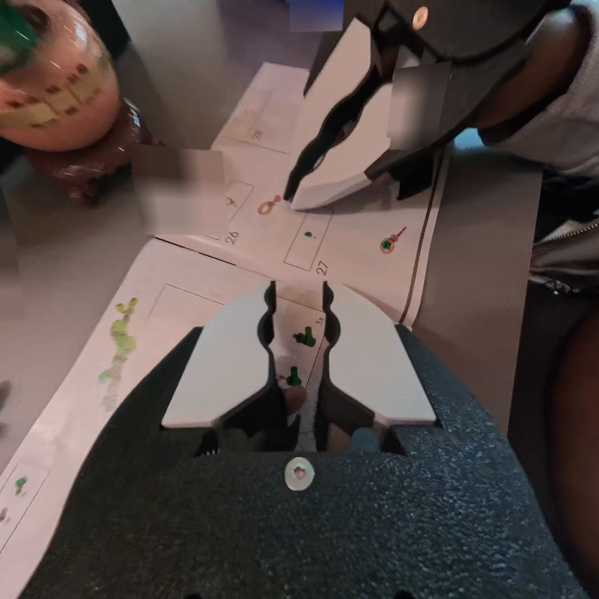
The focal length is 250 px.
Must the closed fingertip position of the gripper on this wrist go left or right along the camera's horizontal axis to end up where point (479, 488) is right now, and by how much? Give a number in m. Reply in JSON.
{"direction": "right", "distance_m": 0.036}

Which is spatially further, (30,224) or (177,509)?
(30,224)

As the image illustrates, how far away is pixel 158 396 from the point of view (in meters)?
0.069

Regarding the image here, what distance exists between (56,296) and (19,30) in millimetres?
128

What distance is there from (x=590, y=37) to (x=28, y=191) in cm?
35.3

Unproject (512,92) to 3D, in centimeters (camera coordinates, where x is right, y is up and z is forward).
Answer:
(11.3, 10.9, 13.3)

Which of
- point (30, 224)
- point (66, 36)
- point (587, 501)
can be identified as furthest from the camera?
point (30, 224)

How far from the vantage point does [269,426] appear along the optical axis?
0.133m

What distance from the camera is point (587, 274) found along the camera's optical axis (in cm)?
24.4

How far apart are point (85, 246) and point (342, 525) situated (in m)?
0.212

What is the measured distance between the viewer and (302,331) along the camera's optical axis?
0.492ft

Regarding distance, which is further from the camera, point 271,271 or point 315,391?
point 271,271

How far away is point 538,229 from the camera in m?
0.298

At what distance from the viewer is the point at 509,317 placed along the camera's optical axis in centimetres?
15.2

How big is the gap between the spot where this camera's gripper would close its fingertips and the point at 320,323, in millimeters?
27

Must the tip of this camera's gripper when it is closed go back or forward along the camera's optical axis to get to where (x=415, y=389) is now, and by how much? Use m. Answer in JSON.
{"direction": "back", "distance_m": 0.074}

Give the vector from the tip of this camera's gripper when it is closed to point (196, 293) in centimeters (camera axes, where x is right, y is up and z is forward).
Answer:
(-6.5, -0.5, 1.4)

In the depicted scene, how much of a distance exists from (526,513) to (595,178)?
0.320 meters

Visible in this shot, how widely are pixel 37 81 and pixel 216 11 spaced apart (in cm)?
23.4

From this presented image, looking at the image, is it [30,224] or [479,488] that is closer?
[479,488]

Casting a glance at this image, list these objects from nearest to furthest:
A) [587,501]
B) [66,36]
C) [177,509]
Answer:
[177,509]
[66,36]
[587,501]

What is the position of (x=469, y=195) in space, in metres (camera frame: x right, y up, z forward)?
(0.122, 0.075, 0.181)

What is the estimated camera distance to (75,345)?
14.8 centimetres

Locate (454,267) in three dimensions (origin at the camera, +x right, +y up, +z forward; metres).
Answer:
(0.100, 0.021, 0.163)

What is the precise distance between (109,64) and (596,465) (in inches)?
14.52

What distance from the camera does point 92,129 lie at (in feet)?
0.485

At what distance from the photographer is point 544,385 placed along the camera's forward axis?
7.55 inches
